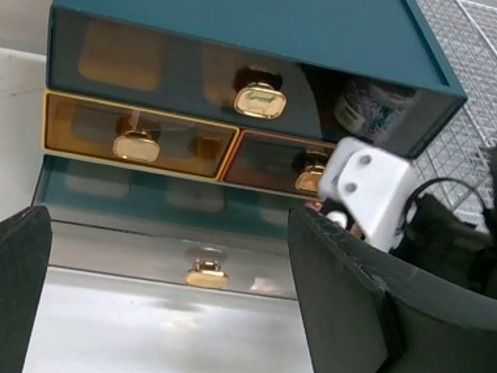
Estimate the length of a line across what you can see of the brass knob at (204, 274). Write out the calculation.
Actual span ~ 3.6 cm
Opposite edges: (186, 274), (226, 274)
Apparent span = 226 - 186 = 40 px
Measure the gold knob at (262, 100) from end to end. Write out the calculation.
Actual span ~ 3.8 cm
Opposite edges: (237, 94), (284, 106)
Apparent span = sqrt((284 - 237)**2 + (106 - 94)**2) = 49 px
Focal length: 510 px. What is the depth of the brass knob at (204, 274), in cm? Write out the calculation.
Depth = focal length * actual span / apparent span = 510 * 3.6 / 40 = 45.9 cm
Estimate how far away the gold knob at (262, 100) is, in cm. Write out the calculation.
Depth = focal length * actual span / apparent span = 510 * 3.8 / 49 = 39.6 cm
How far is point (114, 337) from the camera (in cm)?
44.2
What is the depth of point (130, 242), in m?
0.510
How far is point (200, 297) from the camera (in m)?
0.489
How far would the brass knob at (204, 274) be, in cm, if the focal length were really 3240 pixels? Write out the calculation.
Depth = focal length * actual span / apparent span = 3240 * 3.6 / 40 = 291.6 cm
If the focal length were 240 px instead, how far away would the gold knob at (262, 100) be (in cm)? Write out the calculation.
Depth = focal length * actual span / apparent span = 240 * 3.8 / 49 = 18.6 cm
